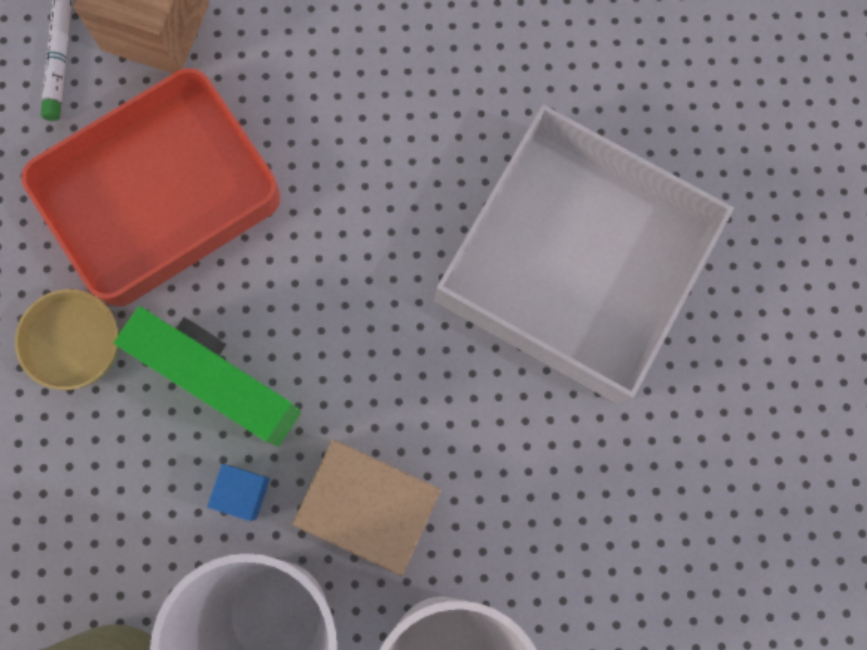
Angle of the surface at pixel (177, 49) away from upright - 0 deg
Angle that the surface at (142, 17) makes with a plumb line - 89 deg
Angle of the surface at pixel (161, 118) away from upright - 89 deg
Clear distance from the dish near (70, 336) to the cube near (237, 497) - 3 in
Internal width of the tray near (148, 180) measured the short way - 3 in
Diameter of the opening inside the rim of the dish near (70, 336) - 2 in
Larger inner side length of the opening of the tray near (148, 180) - 4 in
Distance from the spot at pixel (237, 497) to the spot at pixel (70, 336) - 5 in
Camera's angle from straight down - 11 deg
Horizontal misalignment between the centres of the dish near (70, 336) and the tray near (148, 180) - 3 in
